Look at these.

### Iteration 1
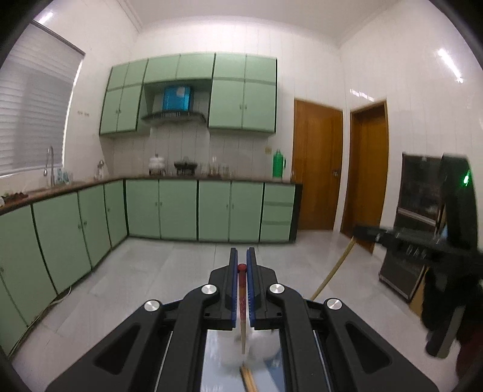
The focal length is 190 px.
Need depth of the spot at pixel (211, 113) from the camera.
Approximately 1.93 m.
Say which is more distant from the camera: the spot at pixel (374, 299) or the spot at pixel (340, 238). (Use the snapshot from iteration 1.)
The spot at pixel (340, 238).
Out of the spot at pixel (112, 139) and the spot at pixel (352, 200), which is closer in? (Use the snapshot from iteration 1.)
The spot at pixel (112, 139).

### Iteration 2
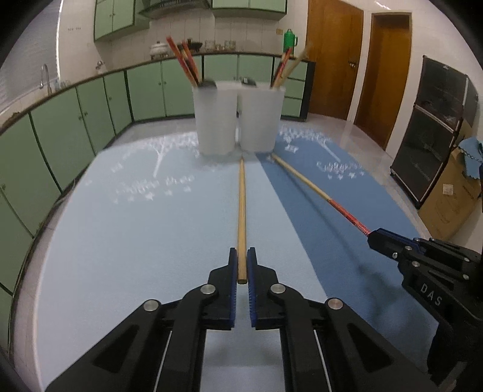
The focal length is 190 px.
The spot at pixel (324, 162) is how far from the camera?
Approximately 0.32 m.
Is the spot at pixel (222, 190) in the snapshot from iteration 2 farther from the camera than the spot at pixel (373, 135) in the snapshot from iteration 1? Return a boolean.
False
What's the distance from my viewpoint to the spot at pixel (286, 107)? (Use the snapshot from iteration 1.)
Approximately 2.40 m.
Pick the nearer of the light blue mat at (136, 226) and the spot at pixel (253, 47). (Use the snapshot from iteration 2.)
The light blue mat at (136, 226).
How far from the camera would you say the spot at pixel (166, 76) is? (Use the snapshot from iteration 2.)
Approximately 1.55 m.
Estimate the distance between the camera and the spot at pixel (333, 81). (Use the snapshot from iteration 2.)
Approximately 2.01 m.
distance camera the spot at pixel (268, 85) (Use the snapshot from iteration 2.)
Approximately 0.30 m.
